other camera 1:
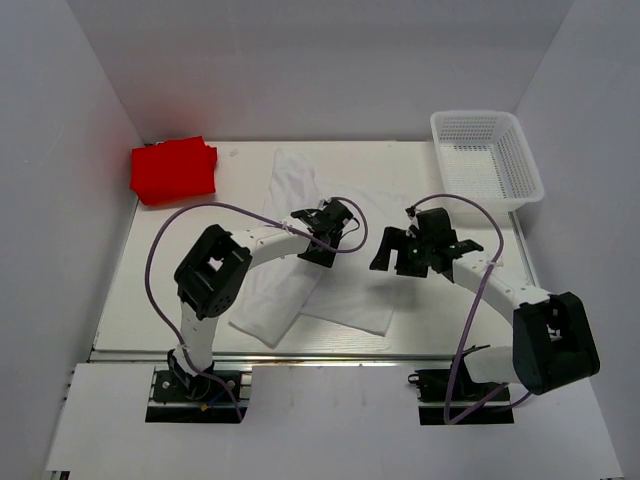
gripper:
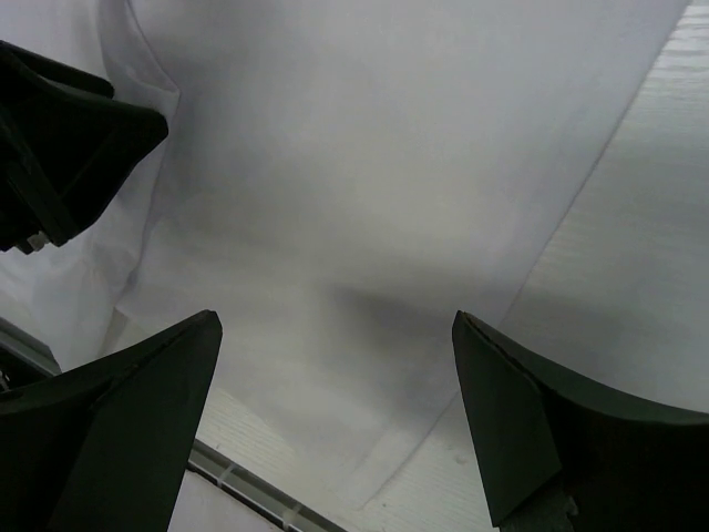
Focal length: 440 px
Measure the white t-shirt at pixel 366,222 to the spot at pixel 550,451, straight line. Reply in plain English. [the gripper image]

A straight line from the white t-shirt at pixel 366,222 to the spot at pixel 550,451 would be 13.6 cm long.

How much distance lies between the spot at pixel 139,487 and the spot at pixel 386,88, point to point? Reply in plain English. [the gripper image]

The direct distance between the spot at pixel 139,487 and the spot at pixel 386,88 works out to 15.6 cm.

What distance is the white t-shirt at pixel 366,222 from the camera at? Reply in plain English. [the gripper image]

Seen from the camera, the white t-shirt at pixel 366,222 lies at a depth of 19.7 cm.

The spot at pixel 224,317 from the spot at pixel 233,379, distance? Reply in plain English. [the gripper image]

The segment joining the spot at pixel 224,317 and the spot at pixel 233,379 has a length of 4.6 cm.

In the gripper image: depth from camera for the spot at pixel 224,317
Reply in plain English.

The z-distance from the camera to the spot at pixel 224,317 is 27.0 cm.

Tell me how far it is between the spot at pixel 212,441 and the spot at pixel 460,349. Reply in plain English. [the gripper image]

A straight line from the spot at pixel 212,441 to the spot at pixel 460,349 would be 25.6 cm long.

